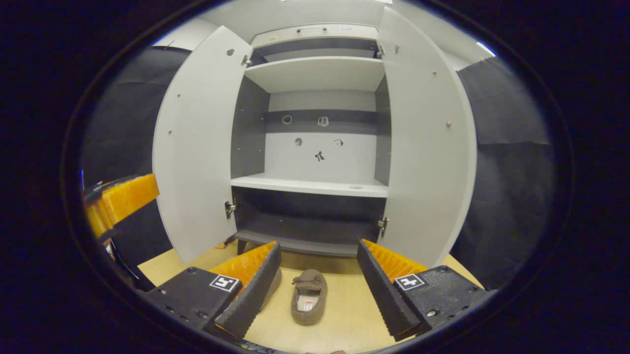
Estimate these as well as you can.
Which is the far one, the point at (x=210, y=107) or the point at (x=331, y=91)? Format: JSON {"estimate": "point at (x=331, y=91)"}
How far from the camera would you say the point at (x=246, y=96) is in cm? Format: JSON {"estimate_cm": 46.4}
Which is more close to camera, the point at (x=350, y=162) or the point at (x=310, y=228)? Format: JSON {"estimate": "point at (x=310, y=228)"}
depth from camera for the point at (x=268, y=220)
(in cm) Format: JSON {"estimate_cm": 58.1}
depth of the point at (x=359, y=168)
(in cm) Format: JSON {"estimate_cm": 64.2}
